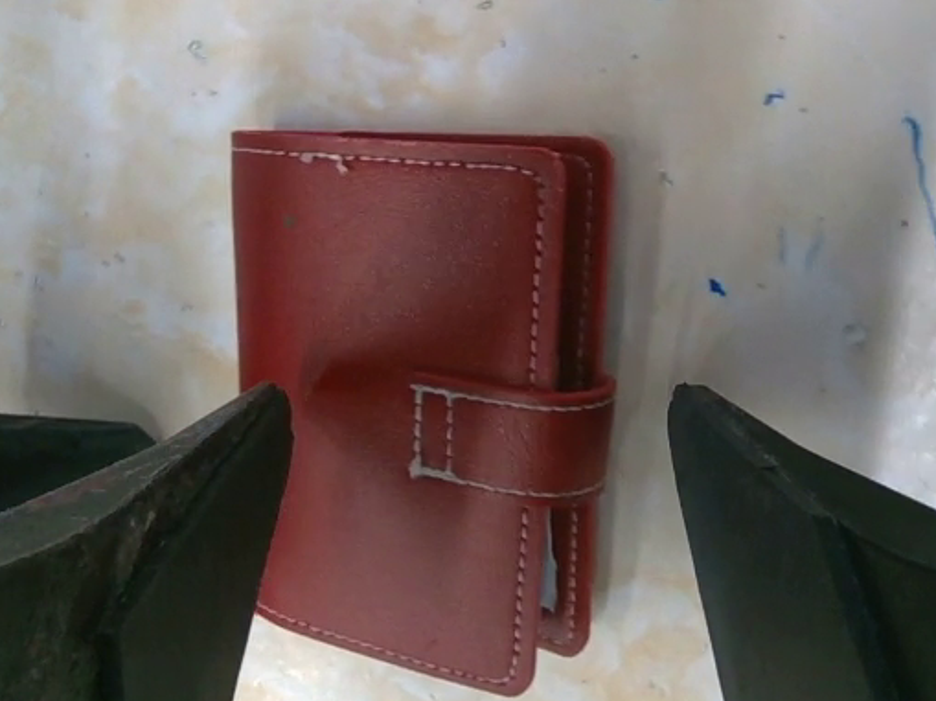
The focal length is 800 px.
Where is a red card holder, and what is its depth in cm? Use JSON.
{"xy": [420, 241], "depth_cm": 14.3}
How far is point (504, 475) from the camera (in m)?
0.14
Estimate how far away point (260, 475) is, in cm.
13.0
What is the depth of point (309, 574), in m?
0.16
